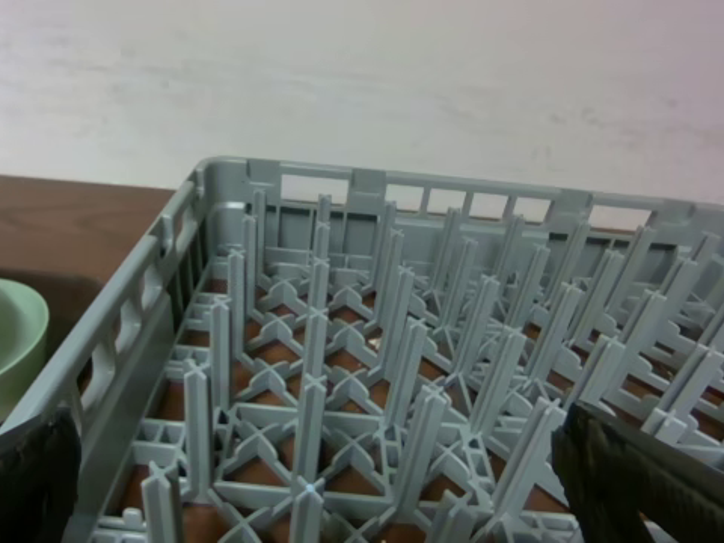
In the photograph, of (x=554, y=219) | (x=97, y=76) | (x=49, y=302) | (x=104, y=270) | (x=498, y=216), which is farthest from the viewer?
(x=498, y=216)

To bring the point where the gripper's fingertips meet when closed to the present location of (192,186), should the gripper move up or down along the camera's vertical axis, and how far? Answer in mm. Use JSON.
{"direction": "up", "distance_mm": 102}

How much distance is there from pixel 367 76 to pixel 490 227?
0.224 metres

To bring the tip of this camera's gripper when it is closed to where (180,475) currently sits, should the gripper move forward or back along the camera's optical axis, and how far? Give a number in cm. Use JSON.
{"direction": "forward", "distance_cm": 16.3}

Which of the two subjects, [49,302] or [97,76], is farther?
[97,76]

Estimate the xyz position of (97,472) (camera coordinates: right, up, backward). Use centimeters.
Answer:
(-12.6, -9.6, -21.9)

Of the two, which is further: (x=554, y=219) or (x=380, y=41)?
(x=380, y=41)

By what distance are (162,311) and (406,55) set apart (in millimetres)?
393

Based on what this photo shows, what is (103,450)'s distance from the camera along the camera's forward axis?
22.4 cm

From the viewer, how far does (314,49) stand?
1.735 ft

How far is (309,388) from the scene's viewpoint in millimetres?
231

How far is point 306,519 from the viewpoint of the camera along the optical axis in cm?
22.8

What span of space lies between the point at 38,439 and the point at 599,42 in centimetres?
62.1

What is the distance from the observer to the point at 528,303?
0.397 meters

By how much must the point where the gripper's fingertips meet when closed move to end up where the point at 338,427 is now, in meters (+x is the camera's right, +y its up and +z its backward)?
(-0.004, -0.061, -0.204)

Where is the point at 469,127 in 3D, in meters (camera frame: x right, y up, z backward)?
(0.123, 0.166, -0.580)

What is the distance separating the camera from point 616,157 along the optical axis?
1.995ft

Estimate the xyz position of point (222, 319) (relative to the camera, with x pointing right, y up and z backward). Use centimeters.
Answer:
(-7.9, -2.7, -26.9)

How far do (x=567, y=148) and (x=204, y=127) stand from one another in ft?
1.405

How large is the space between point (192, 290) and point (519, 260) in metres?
0.302

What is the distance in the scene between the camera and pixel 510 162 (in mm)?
604

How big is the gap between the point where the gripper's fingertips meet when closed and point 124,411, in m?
0.197

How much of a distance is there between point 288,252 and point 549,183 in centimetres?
34.7

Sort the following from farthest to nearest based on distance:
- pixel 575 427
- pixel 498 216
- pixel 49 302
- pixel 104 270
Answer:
pixel 498 216, pixel 104 270, pixel 49 302, pixel 575 427

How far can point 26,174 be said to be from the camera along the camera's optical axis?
0.577 m

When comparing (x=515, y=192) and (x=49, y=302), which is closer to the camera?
(x=49, y=302)

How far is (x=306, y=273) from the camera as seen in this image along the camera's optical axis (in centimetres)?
44.0
